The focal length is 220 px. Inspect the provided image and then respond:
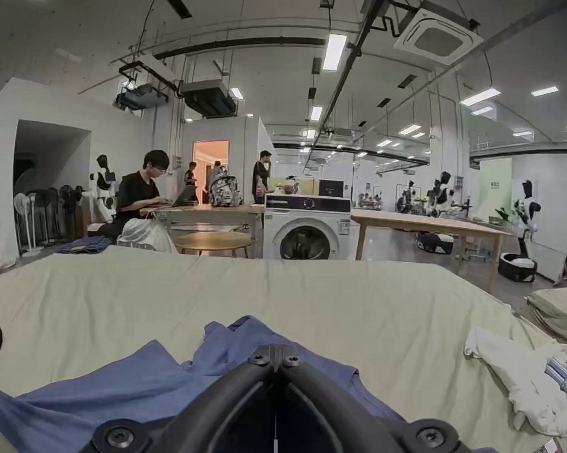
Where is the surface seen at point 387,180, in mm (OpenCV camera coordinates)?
(3626, -1639, 7251)

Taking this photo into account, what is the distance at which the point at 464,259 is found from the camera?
325.8 centimetres

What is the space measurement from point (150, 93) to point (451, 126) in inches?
325.13

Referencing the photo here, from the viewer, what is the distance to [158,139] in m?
5.477

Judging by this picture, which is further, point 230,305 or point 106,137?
point 106,137

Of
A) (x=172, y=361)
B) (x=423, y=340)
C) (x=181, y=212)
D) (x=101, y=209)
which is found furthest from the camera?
(x=101, y=209)

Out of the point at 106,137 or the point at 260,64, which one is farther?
the point at 260,64

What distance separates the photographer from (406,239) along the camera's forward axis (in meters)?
5.231

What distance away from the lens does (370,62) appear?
545.0 cm

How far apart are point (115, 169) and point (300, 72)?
659.0 cm

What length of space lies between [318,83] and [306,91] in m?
0.546

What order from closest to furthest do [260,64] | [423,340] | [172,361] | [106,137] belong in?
[172,361] → [423,340] → [106,137] → [260,64]

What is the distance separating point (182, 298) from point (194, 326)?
0.148 metres

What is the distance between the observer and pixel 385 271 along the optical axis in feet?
2.787

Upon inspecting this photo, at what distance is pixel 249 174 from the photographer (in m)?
6.398

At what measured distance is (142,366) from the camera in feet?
0.953

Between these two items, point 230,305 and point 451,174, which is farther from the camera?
point 451,174

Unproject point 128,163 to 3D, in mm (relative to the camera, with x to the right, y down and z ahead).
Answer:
(-3972, -1741, 4802)

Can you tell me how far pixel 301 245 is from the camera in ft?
5.234

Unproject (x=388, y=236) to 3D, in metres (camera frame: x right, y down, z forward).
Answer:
(2.782, 0.213, 5.523)

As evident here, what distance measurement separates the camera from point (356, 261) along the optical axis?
97.2 centimetres

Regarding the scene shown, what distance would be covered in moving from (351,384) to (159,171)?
2027mm

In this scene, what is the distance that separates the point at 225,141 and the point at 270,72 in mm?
3146
